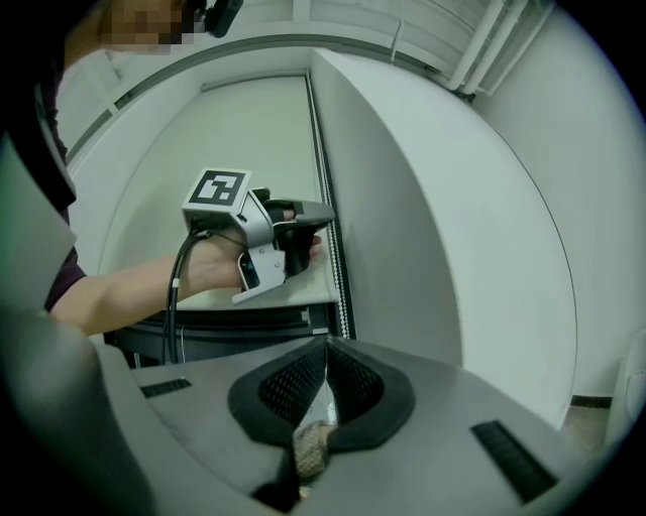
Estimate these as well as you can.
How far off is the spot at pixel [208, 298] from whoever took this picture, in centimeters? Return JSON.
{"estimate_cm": 27.0}
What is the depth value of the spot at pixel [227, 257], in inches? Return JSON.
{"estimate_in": 6.4}
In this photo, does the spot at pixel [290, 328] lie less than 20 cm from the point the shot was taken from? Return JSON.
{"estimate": false}
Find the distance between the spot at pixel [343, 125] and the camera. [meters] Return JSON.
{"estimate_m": 0.245}
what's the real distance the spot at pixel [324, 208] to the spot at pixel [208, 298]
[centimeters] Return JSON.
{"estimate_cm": 29.7}
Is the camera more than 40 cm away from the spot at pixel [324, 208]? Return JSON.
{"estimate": false}
